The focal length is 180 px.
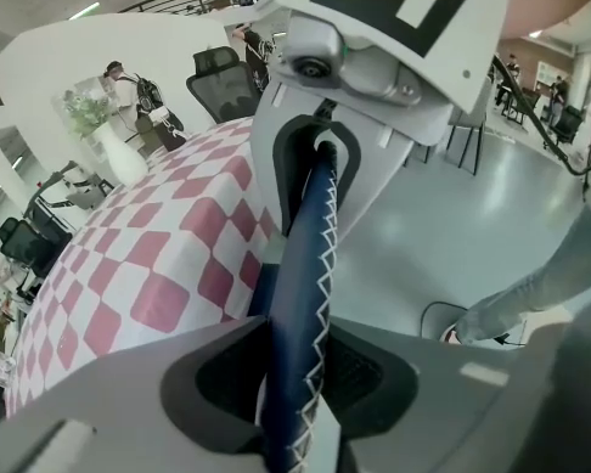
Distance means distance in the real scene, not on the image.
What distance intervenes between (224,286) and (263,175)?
0.253 metres

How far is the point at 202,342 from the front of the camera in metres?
0.068

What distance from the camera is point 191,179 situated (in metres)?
0.343

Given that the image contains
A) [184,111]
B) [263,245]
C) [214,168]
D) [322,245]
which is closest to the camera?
[322,245]

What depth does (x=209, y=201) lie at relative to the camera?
281 millimetres

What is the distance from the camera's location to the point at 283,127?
100mm

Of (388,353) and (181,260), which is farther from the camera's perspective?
(181,260)

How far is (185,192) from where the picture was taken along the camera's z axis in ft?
1.025

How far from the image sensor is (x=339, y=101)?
0.271 ft

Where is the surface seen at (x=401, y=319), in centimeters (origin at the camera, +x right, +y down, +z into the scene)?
(49.6, 38.7, 75.6)

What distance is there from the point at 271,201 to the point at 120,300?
24.8 centimetres

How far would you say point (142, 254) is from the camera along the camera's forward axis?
8.94 inches

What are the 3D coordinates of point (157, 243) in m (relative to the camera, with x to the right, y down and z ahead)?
(-0.209, 0.013, 0.236)

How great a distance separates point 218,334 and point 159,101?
9.122ft

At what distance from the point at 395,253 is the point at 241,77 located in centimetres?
159.8

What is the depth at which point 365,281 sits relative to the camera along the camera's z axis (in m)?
0.904

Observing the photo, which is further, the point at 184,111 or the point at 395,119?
the point at 184,111

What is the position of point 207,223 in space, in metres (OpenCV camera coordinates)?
(-0.138, -0.021, 0.269)

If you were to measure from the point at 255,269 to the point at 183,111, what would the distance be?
308.9 centimetres

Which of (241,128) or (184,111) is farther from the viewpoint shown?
(184,111)

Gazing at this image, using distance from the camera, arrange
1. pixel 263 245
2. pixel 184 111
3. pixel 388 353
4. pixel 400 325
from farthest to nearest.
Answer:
1. pixel 184 111
2. pixel 400 325
3. pixel 263 245
4. pixel 388 353

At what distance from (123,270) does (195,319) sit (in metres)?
0.137

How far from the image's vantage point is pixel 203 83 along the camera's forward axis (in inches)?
35.93
